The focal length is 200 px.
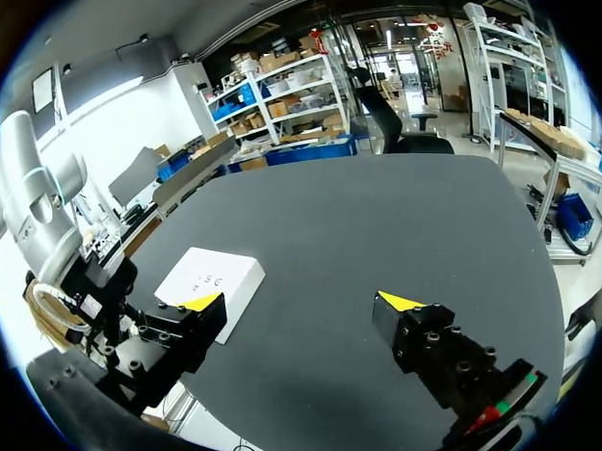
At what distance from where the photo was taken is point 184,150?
204.0 cm

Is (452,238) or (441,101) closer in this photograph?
(452,238)

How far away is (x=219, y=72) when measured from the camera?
10.014ft

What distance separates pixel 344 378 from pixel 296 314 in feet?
0.35

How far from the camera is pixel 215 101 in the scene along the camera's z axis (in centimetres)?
303.5

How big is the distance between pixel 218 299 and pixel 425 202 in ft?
1.21

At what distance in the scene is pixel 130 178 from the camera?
2164 millimetres

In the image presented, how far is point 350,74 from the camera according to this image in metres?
1.19

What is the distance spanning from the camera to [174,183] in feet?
5.55

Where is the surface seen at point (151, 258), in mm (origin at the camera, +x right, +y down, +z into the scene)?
(-477, 106, 514)

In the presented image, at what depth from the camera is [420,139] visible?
1.07 meters

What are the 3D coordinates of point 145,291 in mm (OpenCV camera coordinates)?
(-401, 170, 391)

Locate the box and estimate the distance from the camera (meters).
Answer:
(211, 281), 0.292 meters

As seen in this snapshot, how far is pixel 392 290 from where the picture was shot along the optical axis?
23.0cm

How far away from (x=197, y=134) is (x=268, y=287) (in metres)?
3.87

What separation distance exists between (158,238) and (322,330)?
0.69 meters

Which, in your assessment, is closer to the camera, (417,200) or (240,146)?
(417,200)

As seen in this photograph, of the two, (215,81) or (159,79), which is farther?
(215,81)
